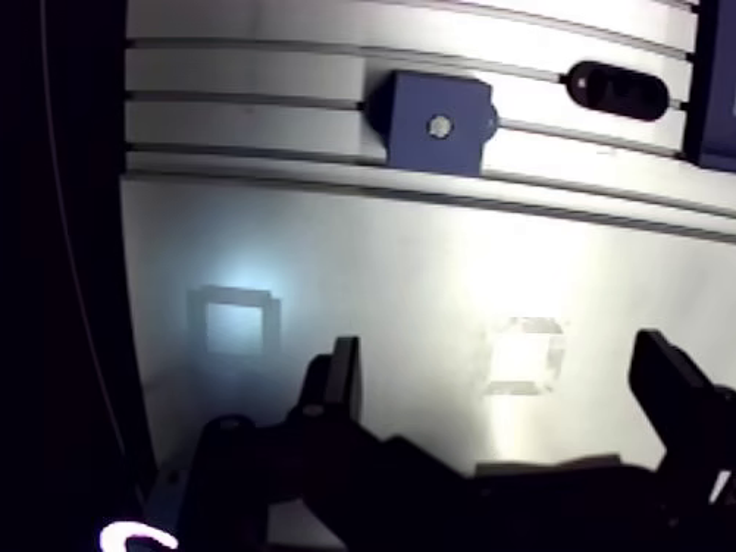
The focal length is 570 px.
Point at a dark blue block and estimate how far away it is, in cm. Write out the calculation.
Position in the image: (432, 96)
Endpoints: (389, 118), (490, 129)
Size in pixels = sqrt((490 - 389)^2 + (129 - 118)^2) = 102 px
Physical size ≈ 7.9 cm
Distance = focal length * physical size / size in pixels = 570 * 7.9 / 102 = 44.1 cm
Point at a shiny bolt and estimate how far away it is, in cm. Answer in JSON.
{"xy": [438, 125], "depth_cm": 42.7}
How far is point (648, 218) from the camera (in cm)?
53.4
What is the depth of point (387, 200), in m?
0.506
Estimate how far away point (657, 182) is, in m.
0.516
